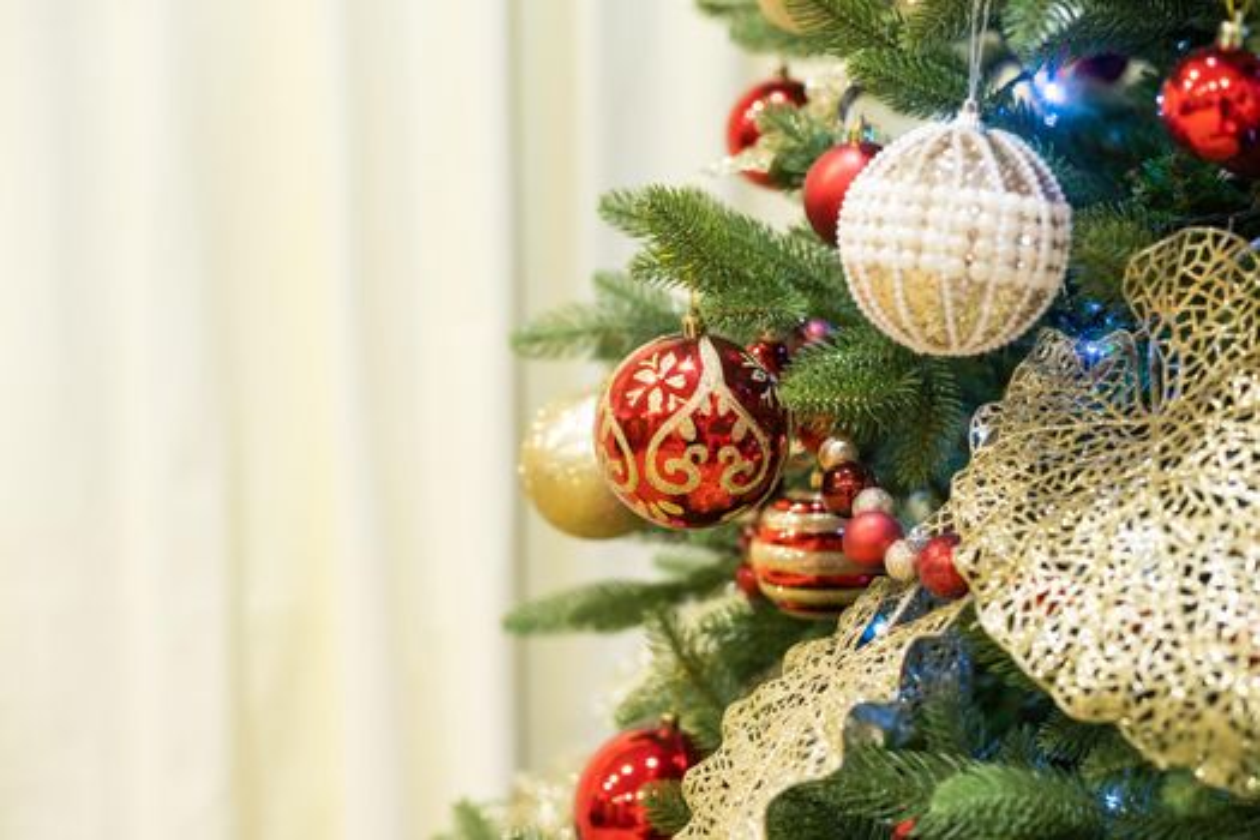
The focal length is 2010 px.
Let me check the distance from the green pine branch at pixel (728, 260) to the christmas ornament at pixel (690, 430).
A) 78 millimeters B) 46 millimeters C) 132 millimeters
A
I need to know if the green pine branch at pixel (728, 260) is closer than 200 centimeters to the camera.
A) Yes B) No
A
